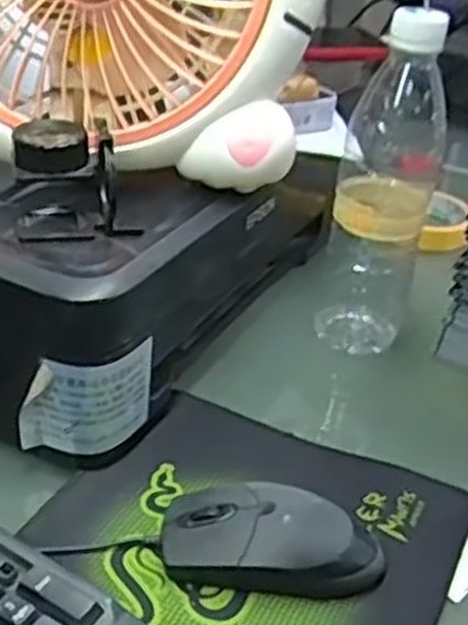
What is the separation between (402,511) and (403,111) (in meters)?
0.252

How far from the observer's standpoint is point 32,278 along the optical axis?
419 mm

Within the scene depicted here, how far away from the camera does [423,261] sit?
0.791 m

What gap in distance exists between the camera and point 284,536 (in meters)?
0.401

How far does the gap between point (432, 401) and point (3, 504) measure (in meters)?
0.330

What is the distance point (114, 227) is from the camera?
1.494ft

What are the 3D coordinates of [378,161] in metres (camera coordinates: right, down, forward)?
(0.097, -0.101, 0.581)

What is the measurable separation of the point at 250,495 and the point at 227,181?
194 millimetres

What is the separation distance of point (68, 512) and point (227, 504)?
92 millimetres

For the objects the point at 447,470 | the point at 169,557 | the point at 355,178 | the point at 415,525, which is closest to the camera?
the point at 169,557

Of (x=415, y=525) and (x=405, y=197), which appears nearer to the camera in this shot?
(x=415, y=525)

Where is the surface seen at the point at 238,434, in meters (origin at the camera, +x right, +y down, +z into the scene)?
(0.003, 0.079, 0.531)

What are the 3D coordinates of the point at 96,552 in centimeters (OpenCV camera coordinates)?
(-7.1, 12.5, 41.9)

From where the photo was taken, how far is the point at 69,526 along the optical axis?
17.08 inches

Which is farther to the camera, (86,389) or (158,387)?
(158,387)

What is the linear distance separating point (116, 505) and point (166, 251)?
14.4 centimetres

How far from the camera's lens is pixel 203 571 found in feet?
1.338

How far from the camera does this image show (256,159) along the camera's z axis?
501 millimetres

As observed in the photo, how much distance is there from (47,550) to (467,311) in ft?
1.121

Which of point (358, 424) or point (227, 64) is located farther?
point (358, 424)

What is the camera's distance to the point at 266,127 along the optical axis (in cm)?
49.9

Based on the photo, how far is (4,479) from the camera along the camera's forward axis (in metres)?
0.492

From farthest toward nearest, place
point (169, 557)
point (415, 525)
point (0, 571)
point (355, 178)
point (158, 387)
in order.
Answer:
1. point (355, 178)
2. point (158, 387)
3. point (415, 525)
4. point (169, 557)
5. point (0, 571)
